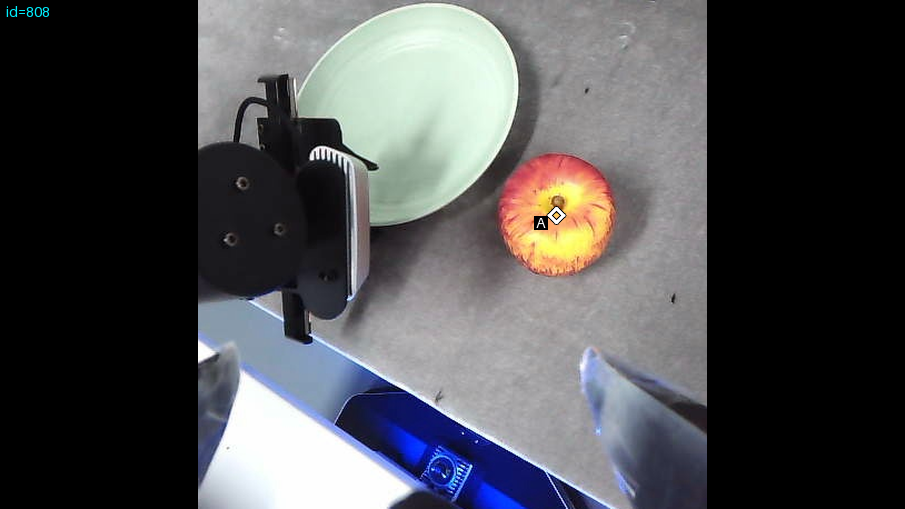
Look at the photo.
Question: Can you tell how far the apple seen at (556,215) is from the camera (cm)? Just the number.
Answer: 28.8

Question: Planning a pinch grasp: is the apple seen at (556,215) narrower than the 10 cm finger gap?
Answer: yep

